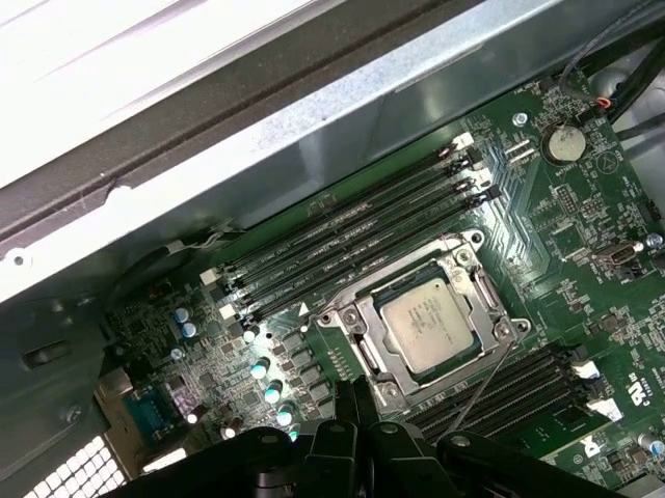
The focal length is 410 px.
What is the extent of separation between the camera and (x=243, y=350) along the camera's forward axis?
22.9cm

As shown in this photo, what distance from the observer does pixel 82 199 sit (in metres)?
0.077

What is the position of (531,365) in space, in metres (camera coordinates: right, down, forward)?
(0.111, 0.060, 0.225)

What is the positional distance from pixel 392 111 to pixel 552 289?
0.149m

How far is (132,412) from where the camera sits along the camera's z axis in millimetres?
218

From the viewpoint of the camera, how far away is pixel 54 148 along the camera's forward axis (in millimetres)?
76

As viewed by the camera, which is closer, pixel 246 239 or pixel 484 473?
pixel 484 473

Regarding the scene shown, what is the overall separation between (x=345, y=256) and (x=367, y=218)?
24 millimetres

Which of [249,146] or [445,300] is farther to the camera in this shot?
[445,300]

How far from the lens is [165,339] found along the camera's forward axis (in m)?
0.229

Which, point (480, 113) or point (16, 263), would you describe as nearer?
point (16, 263)

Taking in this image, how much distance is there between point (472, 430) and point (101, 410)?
19.4cm

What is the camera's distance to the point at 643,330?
0.229 meters

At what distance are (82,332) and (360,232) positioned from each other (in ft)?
0.459

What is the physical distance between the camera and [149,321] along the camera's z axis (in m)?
0.229

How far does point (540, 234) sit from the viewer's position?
22.8cm

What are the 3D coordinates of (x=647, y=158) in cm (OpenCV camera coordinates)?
(18.9, -5.9, 24.2)

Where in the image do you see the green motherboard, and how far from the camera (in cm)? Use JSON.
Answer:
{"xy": [582, 206], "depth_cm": 22.7}
